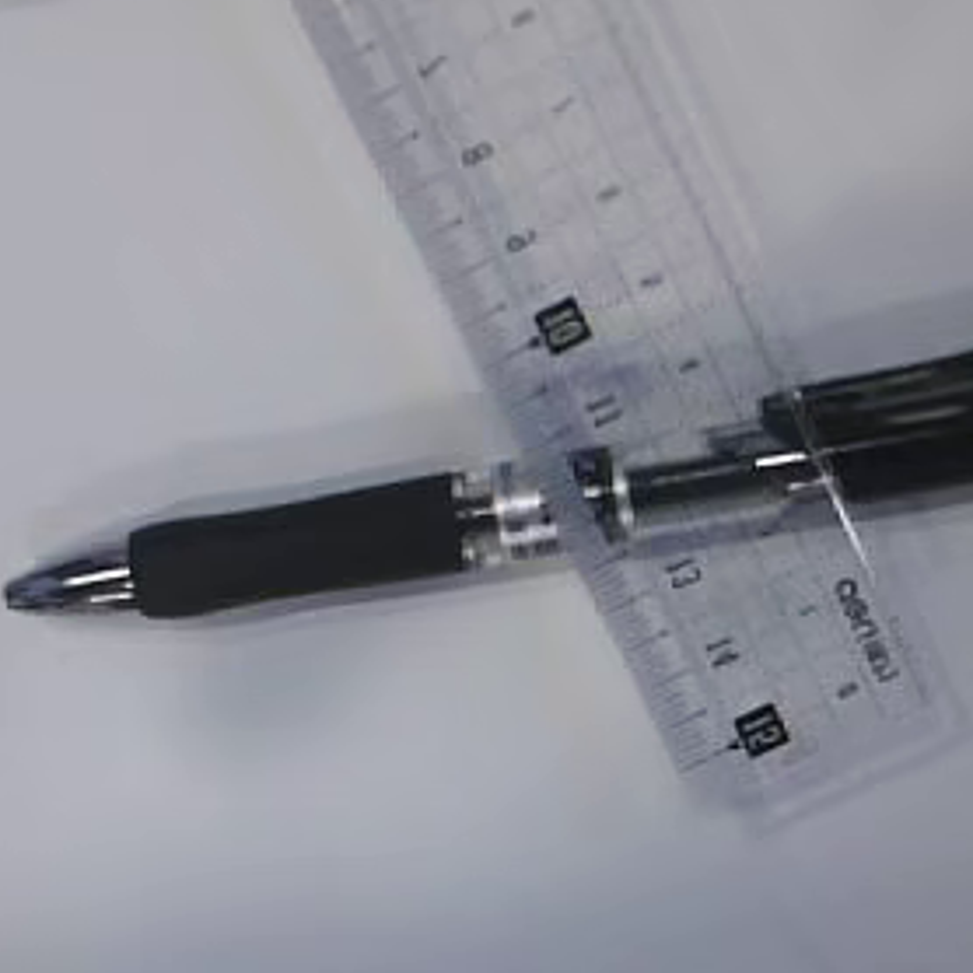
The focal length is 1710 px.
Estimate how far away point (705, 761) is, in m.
0.207
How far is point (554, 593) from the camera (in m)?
0.205
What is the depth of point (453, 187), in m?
0.191
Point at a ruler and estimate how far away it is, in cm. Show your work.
Location: (519, 103)
Edges: (498, 396), (750, 274)
Span in pixels = √((750 − 498)² + (396 − 274)²) = 280 px
Real span ≈ 3.3 cm
Distance from the camera = focal length × real span / span in pixels = 1710 × 3.3 / 280 = 20.2 cm
